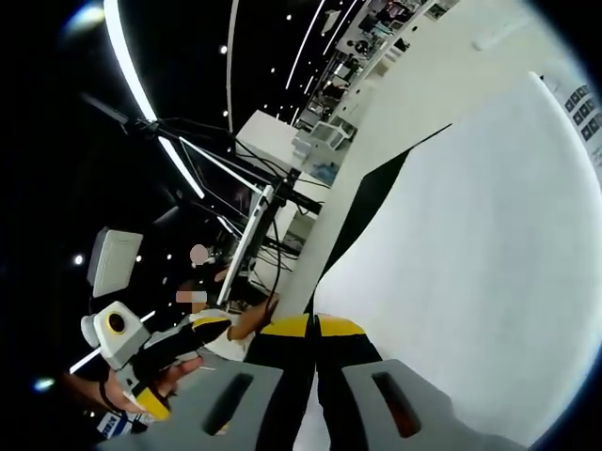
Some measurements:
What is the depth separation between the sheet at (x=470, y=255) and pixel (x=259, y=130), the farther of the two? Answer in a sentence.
The camera's distance to pixel (x=259, y=130) is greater than its distance to the sheet at (x=470, y=255) by 159.0 inches.
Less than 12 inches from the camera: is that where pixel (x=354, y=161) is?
nope
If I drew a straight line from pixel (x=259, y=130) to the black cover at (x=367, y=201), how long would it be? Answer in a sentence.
Between pixel (x=259, y=130) and the black cover at (x=367, y=201), the distance is 183.3 inches.
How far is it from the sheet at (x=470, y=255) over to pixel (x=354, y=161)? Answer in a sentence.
The distance separating the sheet at (x=470, y=255) and pixel (x=354, y=161) is roughly 14.7 inches.
